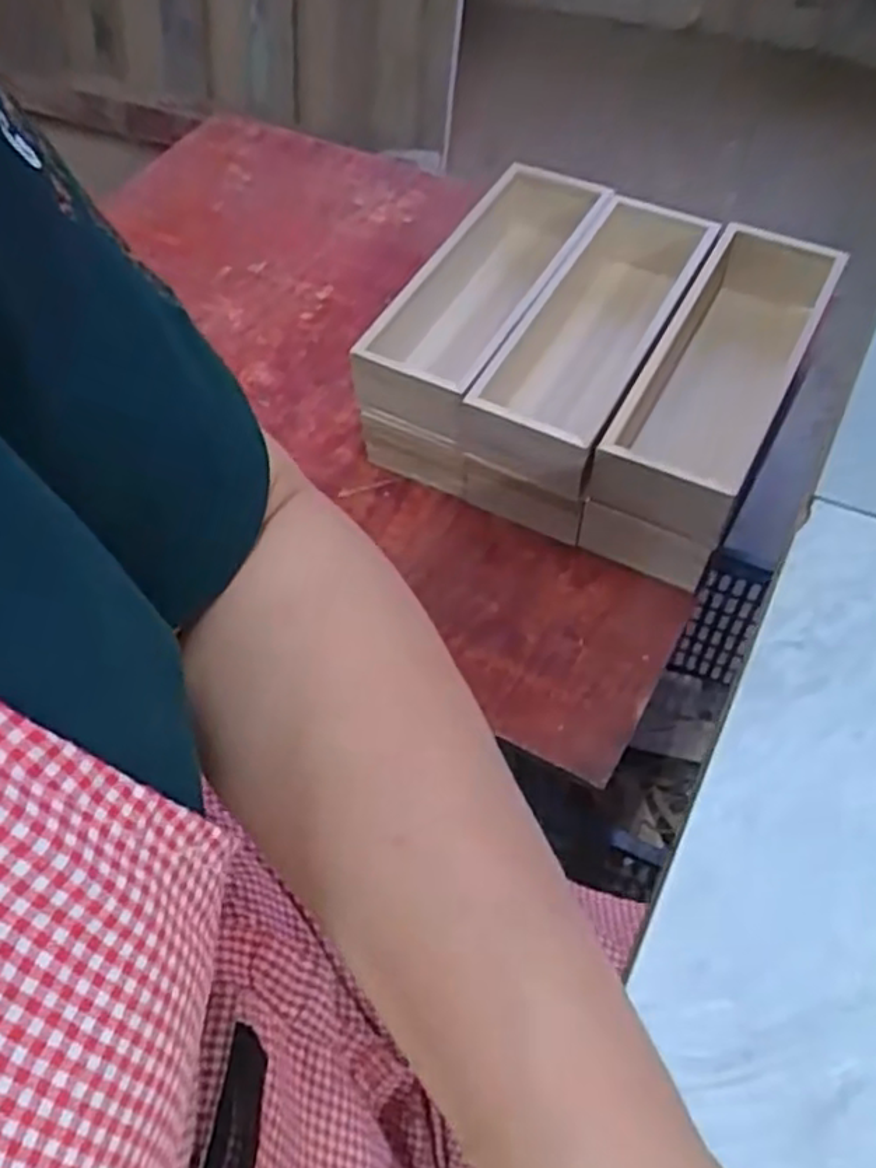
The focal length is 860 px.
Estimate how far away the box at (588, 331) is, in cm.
70.8
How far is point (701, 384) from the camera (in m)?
0.651
